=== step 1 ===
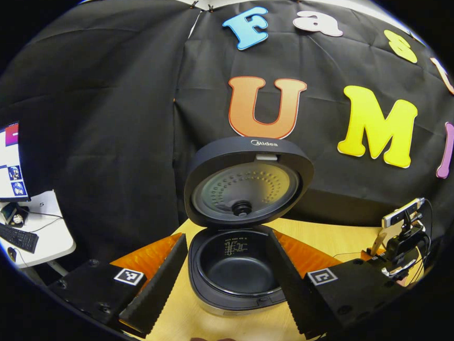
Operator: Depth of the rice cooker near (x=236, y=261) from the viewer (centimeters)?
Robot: Close to 36.5 centimeters.
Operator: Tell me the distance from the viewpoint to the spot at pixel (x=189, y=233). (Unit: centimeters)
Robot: It's roughly 51.1 centimeters from the lens.
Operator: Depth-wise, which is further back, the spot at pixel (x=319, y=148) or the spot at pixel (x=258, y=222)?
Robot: The more distant is the spot at pixel (x=319, y=148).
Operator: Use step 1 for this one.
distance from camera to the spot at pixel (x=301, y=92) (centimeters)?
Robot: I'd say 50.6 centimeters.
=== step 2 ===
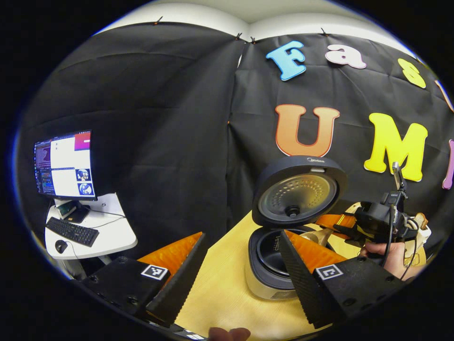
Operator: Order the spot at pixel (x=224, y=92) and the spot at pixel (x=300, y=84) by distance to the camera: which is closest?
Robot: The spot at pixel (x=300, y=84) is nearer the lens.
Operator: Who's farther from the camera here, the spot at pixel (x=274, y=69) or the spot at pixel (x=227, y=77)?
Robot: the spot at pixel (x=227, y=77)
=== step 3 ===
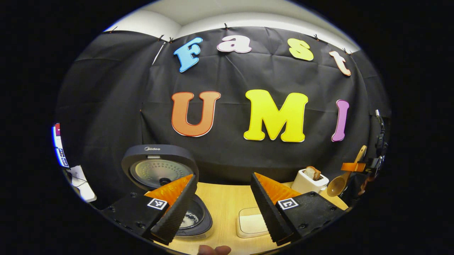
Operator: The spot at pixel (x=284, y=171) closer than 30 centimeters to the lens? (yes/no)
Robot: no
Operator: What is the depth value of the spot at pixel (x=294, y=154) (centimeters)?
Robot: Maybe 58.1 centimeters.
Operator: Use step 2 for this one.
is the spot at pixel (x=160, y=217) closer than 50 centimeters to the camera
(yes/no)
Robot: no
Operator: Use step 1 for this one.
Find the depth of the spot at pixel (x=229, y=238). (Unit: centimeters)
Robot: 35.5 centimeters, roughly.
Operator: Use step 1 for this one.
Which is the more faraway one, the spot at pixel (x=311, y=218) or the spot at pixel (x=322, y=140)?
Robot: The spot at pixel (x=311, y=218) lies farther out.
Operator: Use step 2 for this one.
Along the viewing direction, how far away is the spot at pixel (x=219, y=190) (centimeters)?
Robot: 91.6 centimeters from the camera.
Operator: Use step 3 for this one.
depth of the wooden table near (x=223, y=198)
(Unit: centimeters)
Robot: About 49.0 centimeters from the camera.
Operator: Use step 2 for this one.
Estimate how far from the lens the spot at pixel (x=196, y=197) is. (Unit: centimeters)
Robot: It's 86.2 centimeters away.
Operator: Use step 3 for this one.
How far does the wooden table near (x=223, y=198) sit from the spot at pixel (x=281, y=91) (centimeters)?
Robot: They're about 71.9 centimeters apart.
